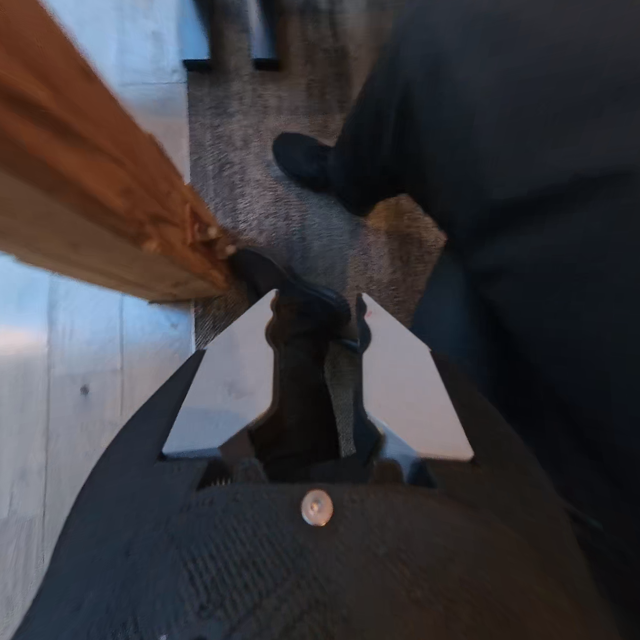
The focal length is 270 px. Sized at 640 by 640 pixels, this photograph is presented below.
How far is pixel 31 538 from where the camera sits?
1.932 feet

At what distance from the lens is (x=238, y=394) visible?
77 millimetres

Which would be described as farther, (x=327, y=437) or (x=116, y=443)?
(x=327, y=437)

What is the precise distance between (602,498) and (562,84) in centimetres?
21.9

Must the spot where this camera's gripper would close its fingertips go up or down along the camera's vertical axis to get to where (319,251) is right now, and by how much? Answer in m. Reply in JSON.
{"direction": "up", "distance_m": 0.163}

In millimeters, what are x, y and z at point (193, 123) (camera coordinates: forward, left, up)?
(717, 338, 525)

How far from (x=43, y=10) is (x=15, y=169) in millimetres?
149

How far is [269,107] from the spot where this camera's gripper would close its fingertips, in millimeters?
826

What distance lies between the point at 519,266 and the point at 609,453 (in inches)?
4.08

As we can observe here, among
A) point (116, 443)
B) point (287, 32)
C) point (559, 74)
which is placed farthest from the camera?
point (287, 32)

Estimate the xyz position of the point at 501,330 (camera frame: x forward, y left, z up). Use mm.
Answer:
(189, -127, -8)

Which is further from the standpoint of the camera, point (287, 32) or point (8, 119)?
point (287, 32)

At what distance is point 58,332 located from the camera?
63.9cm

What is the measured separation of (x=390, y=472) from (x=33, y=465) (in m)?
0.905

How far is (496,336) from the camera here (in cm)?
19.1

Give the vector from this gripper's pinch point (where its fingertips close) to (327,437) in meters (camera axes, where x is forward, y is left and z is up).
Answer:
(0.128, -0.008, -0.138)

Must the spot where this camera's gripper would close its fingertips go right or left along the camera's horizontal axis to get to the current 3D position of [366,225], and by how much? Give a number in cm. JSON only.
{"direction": "right", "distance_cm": 12.4}

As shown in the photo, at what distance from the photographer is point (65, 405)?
2.038 feet

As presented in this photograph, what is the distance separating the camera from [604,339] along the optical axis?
12.5 cm

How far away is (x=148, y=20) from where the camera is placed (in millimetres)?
744

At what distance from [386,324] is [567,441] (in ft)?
0.456

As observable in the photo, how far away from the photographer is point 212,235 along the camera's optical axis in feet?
1.675

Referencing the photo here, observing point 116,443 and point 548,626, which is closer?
point 548,626

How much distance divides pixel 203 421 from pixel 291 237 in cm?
67.6

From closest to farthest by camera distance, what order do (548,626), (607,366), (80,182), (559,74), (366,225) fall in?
(548,626), (607,366), (559,74), (80,182), (366,225)

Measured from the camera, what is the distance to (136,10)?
74.6 centimetres

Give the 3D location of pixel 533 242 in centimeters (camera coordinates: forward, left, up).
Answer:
(15.4, -12.2, 4.4)
